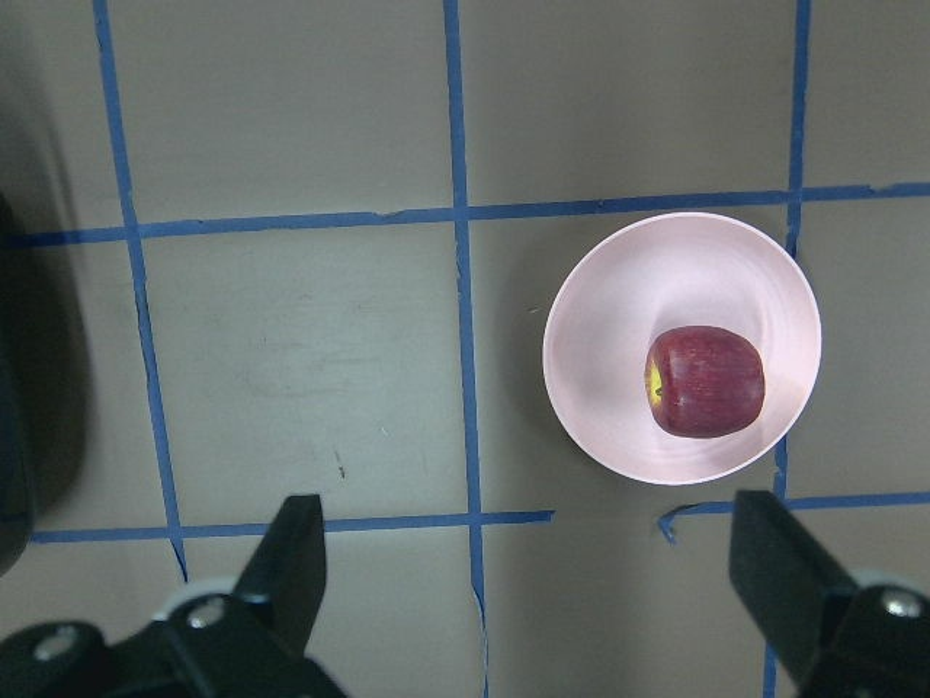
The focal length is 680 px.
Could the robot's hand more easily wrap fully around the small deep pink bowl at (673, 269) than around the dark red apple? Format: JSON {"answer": "no"}
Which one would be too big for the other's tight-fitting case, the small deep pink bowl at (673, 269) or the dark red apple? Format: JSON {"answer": "the small deep pink bowl"}
